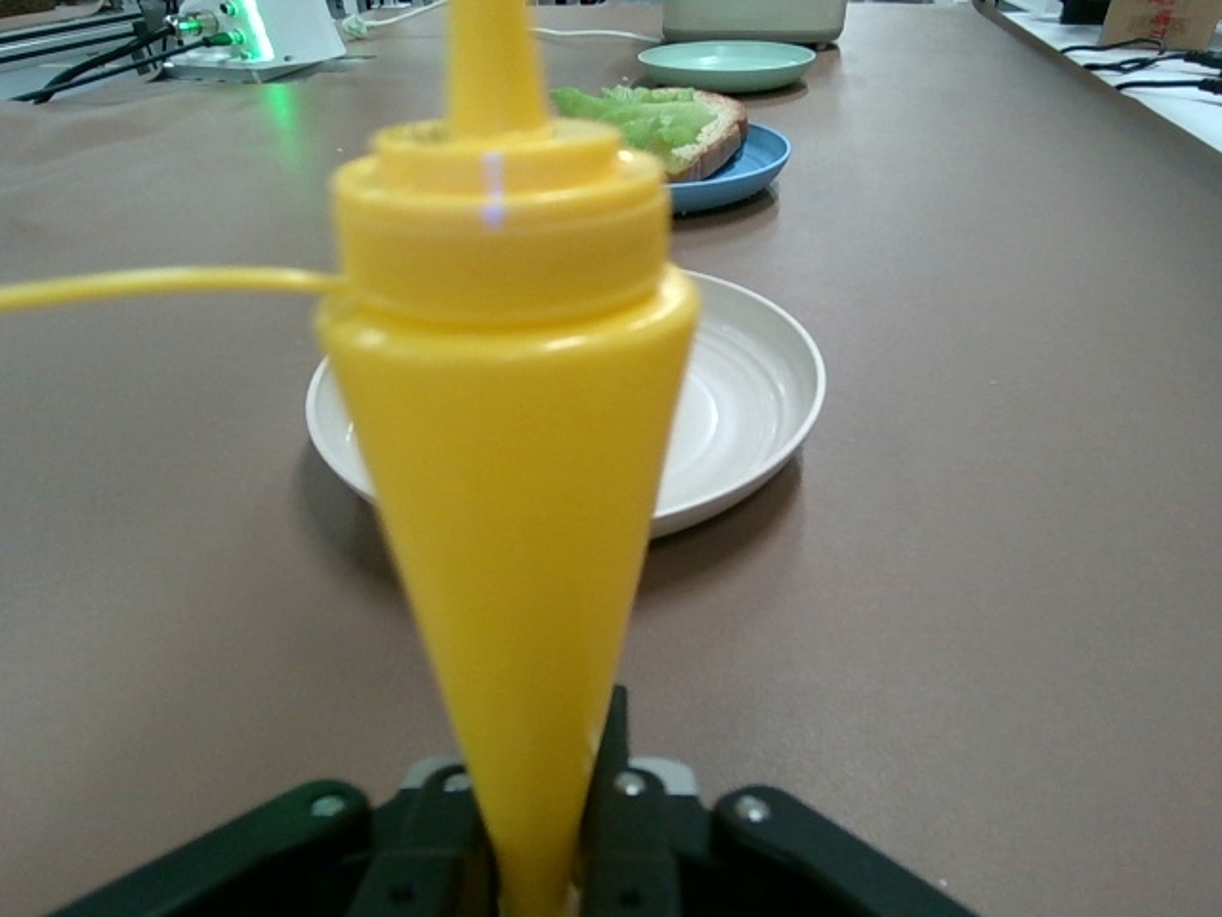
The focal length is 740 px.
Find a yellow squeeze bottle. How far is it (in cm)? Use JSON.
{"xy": [506, 329], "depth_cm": 6.7}
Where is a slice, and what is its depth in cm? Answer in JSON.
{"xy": [694, 128], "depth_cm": 52.7}
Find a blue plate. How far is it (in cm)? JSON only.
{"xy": [745, 176], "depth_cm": 47.8}
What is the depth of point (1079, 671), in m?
0.203
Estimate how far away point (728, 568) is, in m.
0.237
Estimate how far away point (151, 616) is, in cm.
22.7
